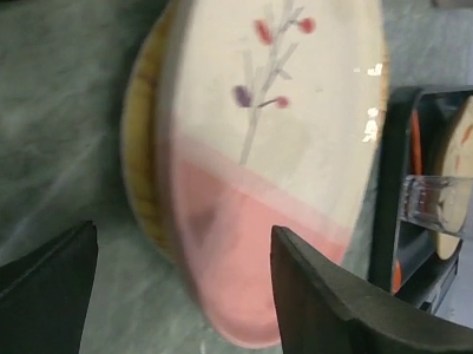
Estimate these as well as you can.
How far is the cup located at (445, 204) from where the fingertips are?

About 39.4 centimeters

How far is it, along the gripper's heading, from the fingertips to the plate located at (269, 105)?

About 6.2 centimeters

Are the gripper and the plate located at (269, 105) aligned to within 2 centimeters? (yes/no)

No

